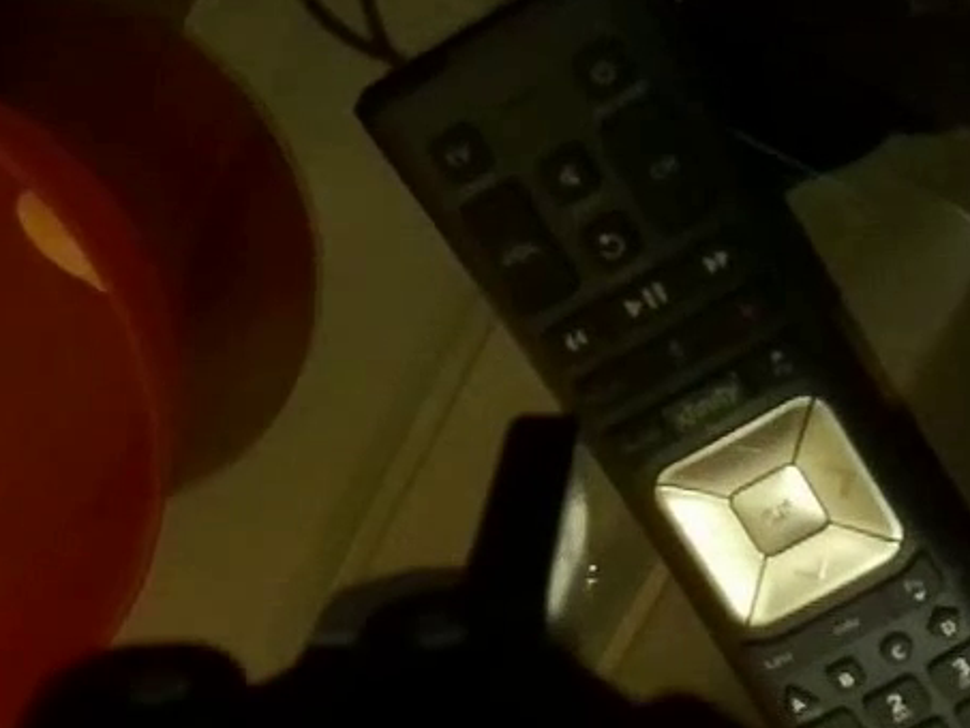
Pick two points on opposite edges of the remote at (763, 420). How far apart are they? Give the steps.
Real span ≈ 4.6 cm
Edge pixels: (632, 502), (862, 360)
Span in the image = √((862 - 632)² + (502 - 360)²) = 270 px
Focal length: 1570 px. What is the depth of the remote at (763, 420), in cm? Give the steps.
Distance = focal length · real span / span in the image = 1570 · 4.6 / 270 = 26.7 cm
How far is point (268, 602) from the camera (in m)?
0.380
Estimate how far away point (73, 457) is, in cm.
28.4
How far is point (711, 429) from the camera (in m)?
0.262
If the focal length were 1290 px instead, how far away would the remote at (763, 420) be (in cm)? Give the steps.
Distance = focal length · real span / span in the image = 1290 · 4.6 / 270 = 22.0 cm
